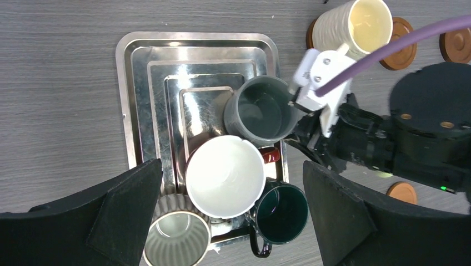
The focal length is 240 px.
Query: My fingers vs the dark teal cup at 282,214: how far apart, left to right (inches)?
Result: 3.2 in right.
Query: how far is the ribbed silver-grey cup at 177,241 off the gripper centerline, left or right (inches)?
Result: 3.3 in left.
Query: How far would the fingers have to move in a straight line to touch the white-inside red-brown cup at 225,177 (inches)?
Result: 7.8 in.
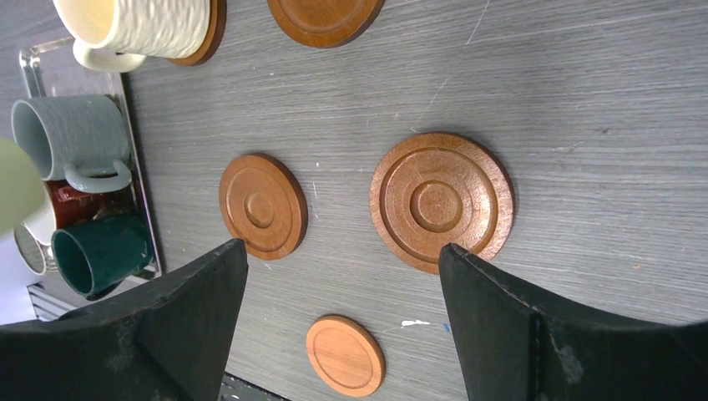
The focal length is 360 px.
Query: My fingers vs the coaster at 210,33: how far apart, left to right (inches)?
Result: 4.9 in left.
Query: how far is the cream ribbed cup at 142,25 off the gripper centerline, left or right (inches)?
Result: 6.3 in left.
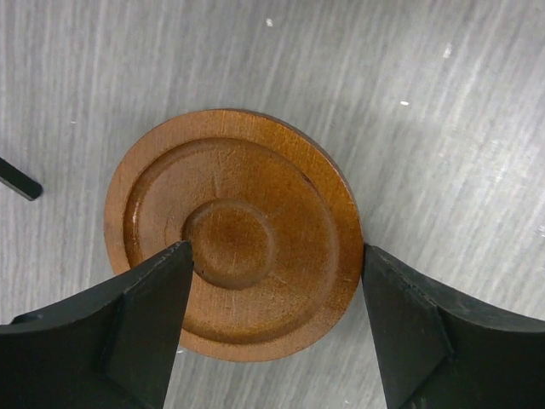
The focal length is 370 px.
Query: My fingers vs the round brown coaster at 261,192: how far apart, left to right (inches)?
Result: 0.2 in left.
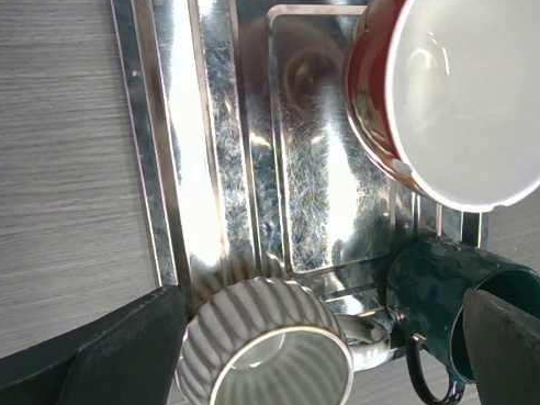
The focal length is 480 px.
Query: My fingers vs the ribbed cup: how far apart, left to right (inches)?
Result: 1.6 in left.
